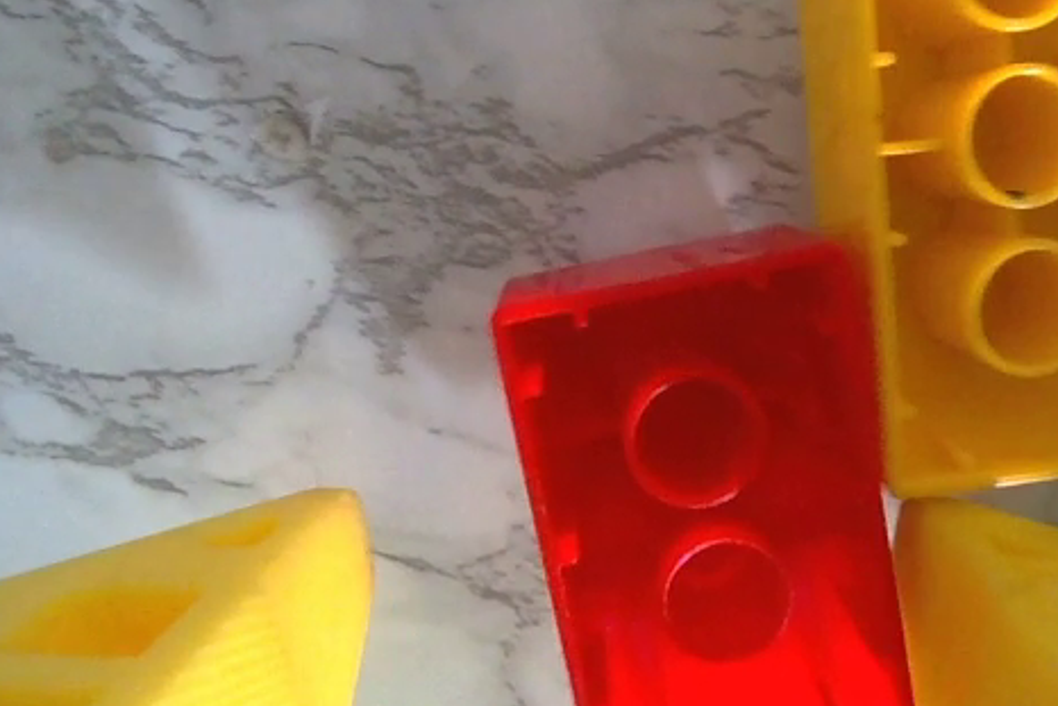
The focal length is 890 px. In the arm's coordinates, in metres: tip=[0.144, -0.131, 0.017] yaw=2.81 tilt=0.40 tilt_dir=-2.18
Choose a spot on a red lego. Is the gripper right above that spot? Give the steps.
Red lego: at (693, 393)
Going straight down, the gripper lands at: (630, 536)
Gap right in the image ≈ 0.004 m
Gap up in the image ≈ 0.018 m
Image right, in the arm's axes = (cos(yaw), sin(yaw)) = (cos(2.81), sin(2.81)) = (-0.946, 0.326)
Image up, in the arm's axes = (-sin(yaw), cos(yaw)) = (-0.326, -0.946)
Move = gap right × image right + gap up × image up = 0.004 × (-0.946, 0.326) + 0.018 × (-0.326, -0.946) = (-0.010, -0.016) m
New position = tip + move = (0.144, -0.131) + (-0.010, -0.016) = (0.134, -0.147) m
Length of the move = √((-0.010)² + (-0.016)²) = 0.019 m
Lined up (within 0.02 m)? 0.019 < 0.02, so yes
